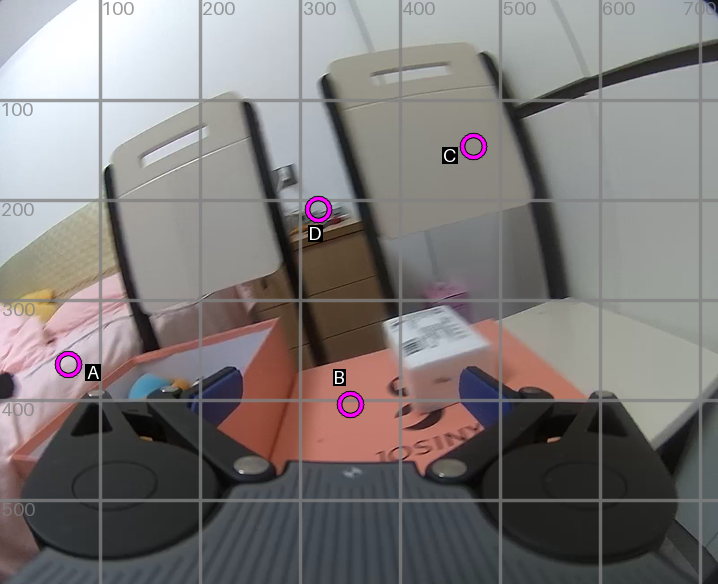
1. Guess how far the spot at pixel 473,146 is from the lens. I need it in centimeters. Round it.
Roughly 50 cm
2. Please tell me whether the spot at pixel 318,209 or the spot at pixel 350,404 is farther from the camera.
The spot at pixel 318,209
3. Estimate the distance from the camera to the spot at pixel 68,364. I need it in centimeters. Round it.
Roughly 39 cm
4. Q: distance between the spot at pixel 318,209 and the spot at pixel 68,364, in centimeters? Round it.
Roughly 111 cm
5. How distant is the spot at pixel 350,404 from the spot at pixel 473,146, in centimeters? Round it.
Roughly 45 cm
